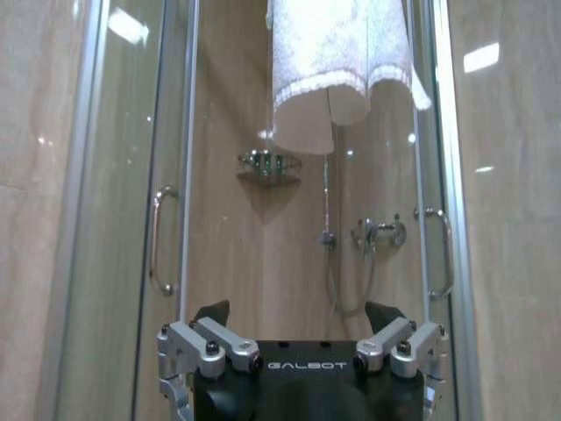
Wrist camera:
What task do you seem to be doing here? I seem to be working at a shower, perhaps handling the white cloth hanging there.
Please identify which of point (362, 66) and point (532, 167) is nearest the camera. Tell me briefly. Point (362, 66) is nearer the lens.
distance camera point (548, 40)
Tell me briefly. Somewhere near 900 millimeters.
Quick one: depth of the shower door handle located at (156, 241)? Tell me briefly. Maybe 520 millimeters.
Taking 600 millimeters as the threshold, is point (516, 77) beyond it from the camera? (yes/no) Yes
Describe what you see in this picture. My gripper is in front of a shower with glass doors, metal handles, a corner shelf and a hose, with white cloth hanging at the top.
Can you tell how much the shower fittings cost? No, I can't tell their price from a photo.
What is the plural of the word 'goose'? It's 'geese'.
